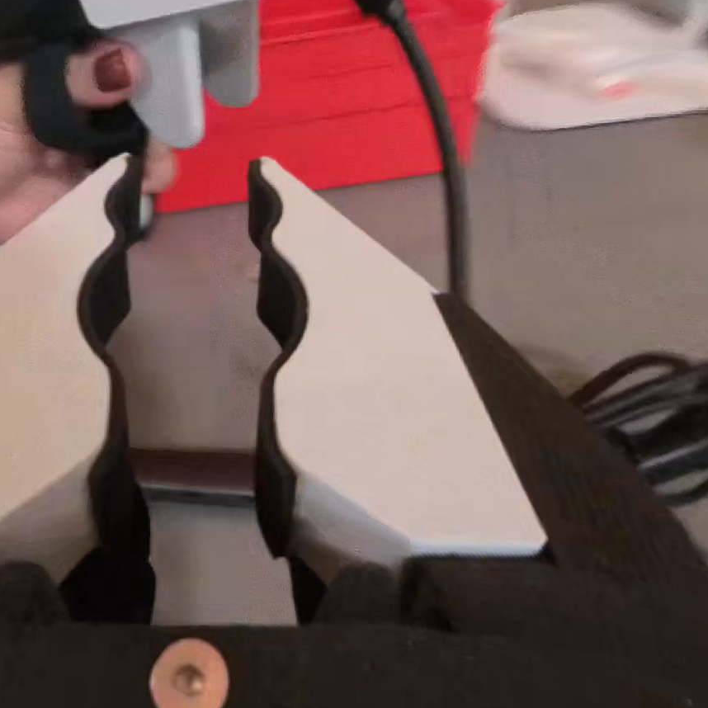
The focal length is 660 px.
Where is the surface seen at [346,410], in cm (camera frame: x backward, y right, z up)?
(-8.2, -0.2, -0.6)

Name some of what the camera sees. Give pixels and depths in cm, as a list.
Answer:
- grey tabletop (690, 252): 35.6 cm

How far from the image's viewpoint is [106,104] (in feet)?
0.577

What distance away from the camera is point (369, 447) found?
7.8 cm

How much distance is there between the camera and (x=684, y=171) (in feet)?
1.342

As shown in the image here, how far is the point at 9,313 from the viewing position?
0.274 ft

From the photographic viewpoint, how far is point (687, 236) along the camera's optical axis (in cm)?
36.4

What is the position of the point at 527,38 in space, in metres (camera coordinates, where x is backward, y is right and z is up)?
(-0.545, 0.136, 0.257)

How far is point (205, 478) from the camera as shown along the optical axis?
24.4cm

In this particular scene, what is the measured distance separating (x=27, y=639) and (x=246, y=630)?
0.017 metres

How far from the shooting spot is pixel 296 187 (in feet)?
0.385

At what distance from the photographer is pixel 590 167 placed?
417 millimetres
